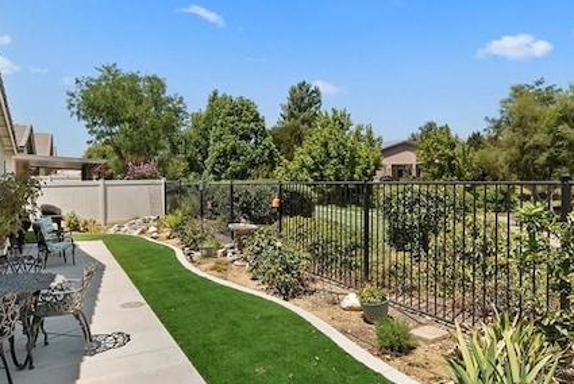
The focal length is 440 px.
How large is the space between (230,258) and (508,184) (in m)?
6.38

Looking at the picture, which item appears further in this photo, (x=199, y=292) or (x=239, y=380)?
(x=199, y=292)

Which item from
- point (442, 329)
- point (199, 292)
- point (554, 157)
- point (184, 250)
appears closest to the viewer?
point (442, 329)

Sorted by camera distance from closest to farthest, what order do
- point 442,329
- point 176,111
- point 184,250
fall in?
point 442,329, point 184,250, point 176,111

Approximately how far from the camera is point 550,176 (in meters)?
28.1

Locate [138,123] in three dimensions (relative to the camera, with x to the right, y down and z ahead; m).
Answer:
(-10.98, -5.03, 31.63)

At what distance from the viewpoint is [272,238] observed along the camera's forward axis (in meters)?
8.20

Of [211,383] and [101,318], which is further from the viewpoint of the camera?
[101,318]

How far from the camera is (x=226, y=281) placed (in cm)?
778

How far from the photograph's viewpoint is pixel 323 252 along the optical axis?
8109 mm

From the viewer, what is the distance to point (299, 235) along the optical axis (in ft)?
29.0

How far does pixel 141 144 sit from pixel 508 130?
25.0 metres

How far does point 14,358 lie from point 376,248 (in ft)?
16.3

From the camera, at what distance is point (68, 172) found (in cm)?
4204

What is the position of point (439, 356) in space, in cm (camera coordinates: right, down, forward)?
(154, 166, 461)

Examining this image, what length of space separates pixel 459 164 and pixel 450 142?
1483 millimetres

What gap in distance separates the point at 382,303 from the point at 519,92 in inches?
1273

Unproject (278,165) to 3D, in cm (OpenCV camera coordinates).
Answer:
(-60, -178, 2939)

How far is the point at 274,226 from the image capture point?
9.51 meters

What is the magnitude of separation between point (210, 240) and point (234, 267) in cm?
171

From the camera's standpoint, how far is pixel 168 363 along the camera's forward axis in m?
4.54

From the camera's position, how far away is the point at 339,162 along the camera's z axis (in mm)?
24693
